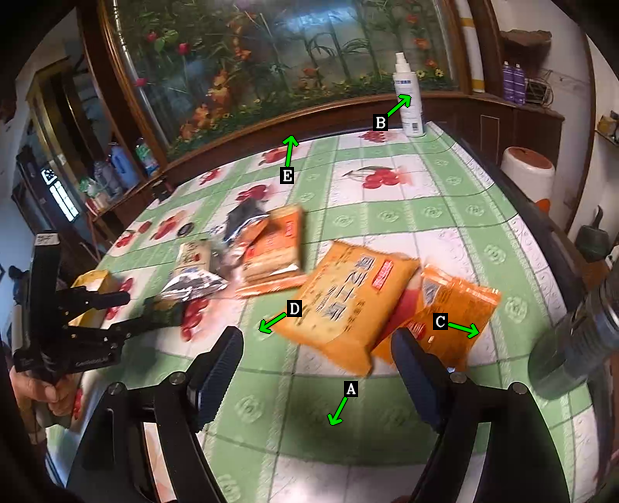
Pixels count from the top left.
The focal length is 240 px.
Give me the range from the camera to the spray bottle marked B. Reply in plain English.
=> Estimated at 329 mm.
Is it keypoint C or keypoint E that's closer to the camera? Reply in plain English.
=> The closer one is keypoint C.
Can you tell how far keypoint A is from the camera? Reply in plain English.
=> That's 124 mm.
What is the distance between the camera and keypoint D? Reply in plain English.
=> Around 188 mm.
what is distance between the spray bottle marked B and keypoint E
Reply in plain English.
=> About 876 mm.
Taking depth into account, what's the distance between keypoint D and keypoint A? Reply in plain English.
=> About 96 mm.
